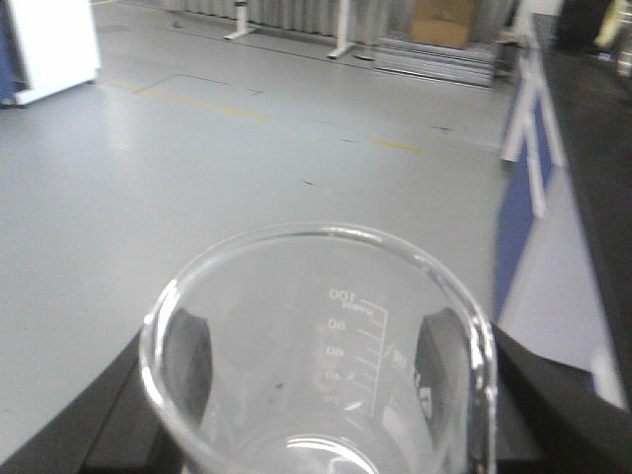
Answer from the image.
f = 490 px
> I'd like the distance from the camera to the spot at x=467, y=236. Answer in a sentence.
I'd say 206cm.
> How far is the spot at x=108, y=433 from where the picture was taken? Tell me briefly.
8cm from the camera.
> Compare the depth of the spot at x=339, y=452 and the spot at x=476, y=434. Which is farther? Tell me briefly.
Probably the spot at x=339, y=452.
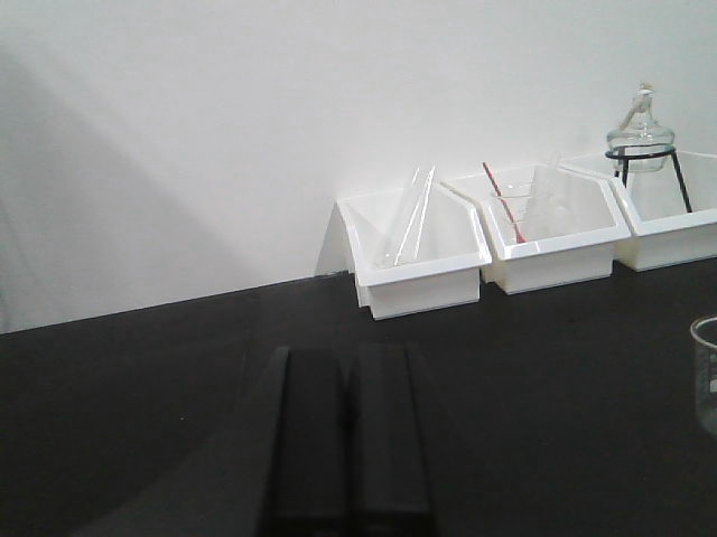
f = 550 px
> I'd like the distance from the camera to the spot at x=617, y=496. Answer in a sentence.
I'd say 34cm.
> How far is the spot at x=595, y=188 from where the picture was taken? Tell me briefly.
66cm from the camera.
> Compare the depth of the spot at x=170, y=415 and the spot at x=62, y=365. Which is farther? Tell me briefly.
Probably the spot at x=62, y=365.
